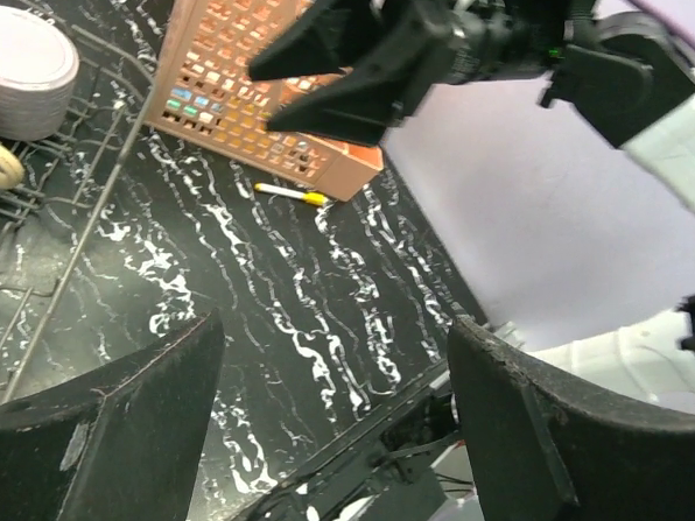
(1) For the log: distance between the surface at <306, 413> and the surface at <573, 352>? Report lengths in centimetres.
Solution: 29.6 centimetres
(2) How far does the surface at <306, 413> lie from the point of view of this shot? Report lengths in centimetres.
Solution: 52.6 centimetres
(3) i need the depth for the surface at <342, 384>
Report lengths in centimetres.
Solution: 57.4 centimetres
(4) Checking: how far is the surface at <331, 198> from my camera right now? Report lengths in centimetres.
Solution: 71.9 centimetres
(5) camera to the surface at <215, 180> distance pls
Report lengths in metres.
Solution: 0.602 metres
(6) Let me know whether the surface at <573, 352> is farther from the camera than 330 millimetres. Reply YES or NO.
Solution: YES
